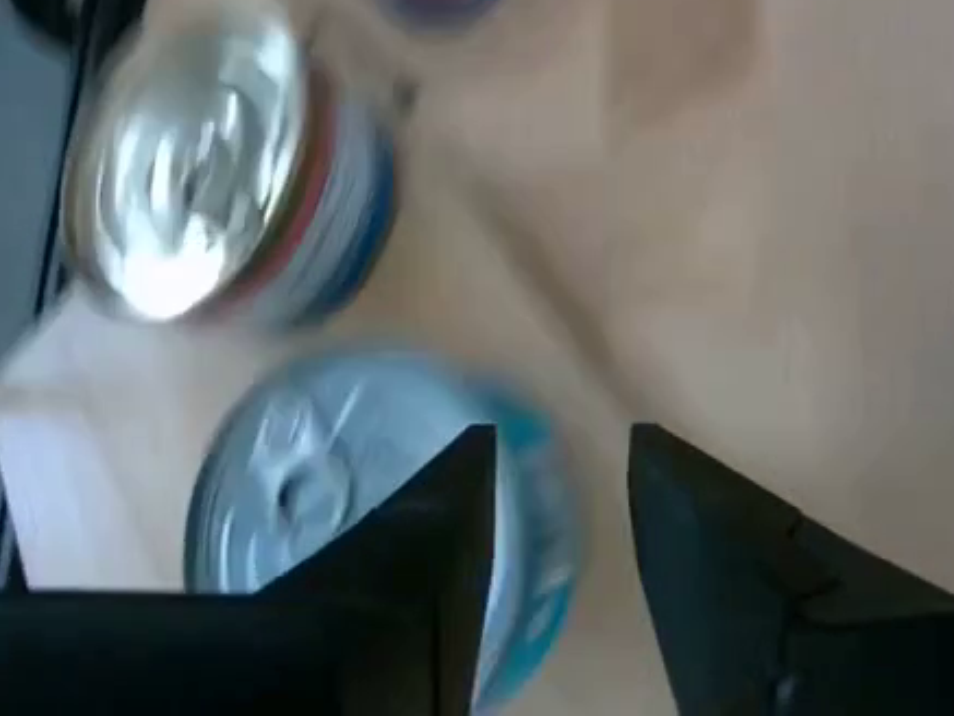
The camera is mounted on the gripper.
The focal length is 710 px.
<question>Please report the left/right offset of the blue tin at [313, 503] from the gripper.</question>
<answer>The lateral shift required before the jaws line up with the blue tin at [313, 503] is 5 centimetres to the left.</answer>
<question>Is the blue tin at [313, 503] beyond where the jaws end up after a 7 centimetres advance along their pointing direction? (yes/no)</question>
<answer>No.</answer>
